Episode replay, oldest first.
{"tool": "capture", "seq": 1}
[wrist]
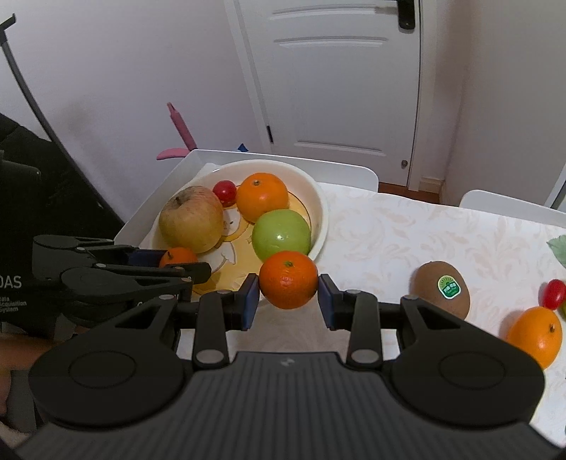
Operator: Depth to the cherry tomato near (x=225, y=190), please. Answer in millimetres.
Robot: Approximately 313 millimeters
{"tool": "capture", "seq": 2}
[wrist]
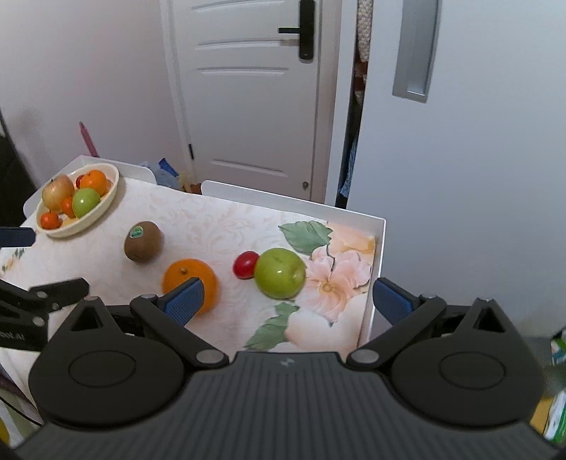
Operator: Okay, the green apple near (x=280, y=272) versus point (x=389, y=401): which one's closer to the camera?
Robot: Point (x=389, y=401)
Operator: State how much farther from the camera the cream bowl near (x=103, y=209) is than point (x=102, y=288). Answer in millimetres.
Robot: Approximately 88 millimeters
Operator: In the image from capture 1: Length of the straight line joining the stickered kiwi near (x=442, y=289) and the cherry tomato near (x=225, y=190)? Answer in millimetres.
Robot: Approximately 256 millimeters
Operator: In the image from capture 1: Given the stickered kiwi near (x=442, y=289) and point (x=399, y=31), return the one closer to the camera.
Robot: The stickered kiwi near (x=442, y=289)
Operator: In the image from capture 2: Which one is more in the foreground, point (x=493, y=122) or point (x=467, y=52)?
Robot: Point (x=467, y=52)
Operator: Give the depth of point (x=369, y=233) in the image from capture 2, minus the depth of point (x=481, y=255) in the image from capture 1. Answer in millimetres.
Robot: 110 millimeters
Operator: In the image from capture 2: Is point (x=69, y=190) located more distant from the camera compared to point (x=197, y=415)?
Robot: Yes
